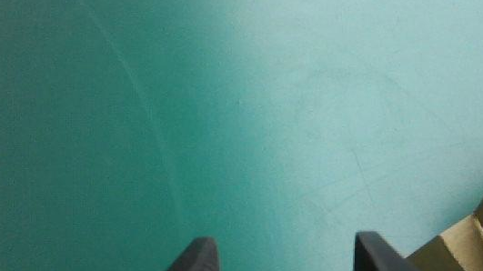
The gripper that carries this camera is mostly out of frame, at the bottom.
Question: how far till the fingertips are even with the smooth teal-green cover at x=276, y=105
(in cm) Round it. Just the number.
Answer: 29

